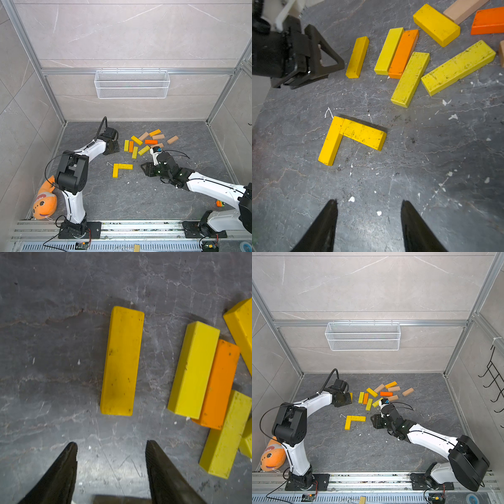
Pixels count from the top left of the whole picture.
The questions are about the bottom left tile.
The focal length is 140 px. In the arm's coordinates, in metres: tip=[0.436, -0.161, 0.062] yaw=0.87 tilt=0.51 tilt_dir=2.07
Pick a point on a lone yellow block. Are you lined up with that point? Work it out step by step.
Lone yellow block: at (121, 361)
Going straight down, the gripper lands at: (102, 426)
Gap right in the picture ≈ 0.015 m
Gap up in the picture ≈ 0.060 m
Picture right, in the arm's axes = (cos(yaw), sin(yaw)) = (cos(0.87), sin(0.87)) = (0.645, 0.764)
Picture up, in the arm's axes = (-sin(yaw), cos(yaw)) = (-0.764, 0.645)
Move = gap right * picture right + gap up * picture up = 0.015 * (0.645, 0.764) + 0.060 * (-0.764, 0.645) = (-0.036, 0.050) m
New position = tip + move = (0.436, -0.161) + (-0.036, 0.050) = (0.400, -0.111) m
Distance to move = sqrt((-0.036)^2 + 0.050^2) = 0.062 m
Lined up (within 0.02 m)? 0.062 >= 0.02, so no
